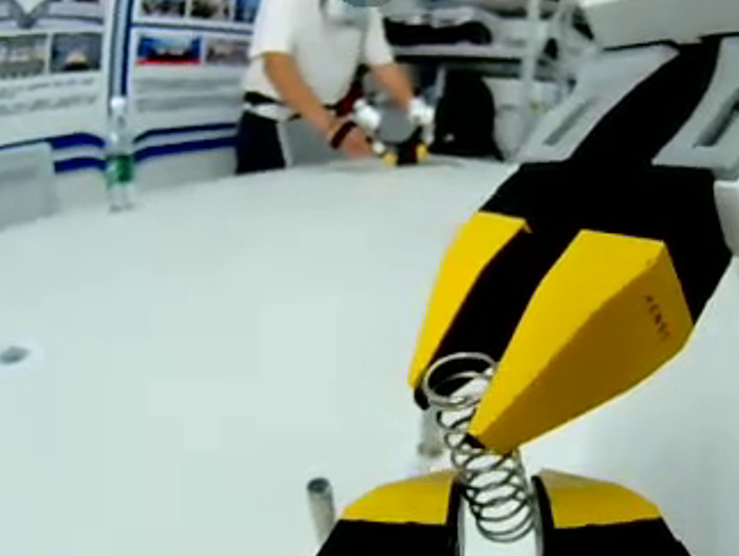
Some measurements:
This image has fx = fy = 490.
### What's the range from the camera to the point at (728, 175)?
7.4 cm

### What depth would a depth sensor at the camera report for the point at (255, 239)?
72.1 cm

### Measured from the camera, is the point at (122, 435) farther than the point at (220, 24)? Answer yes or no.
No

### Which is the more faraway one, the point at (284, 46) or the point at (248, 520)?
The point at (284, 46)

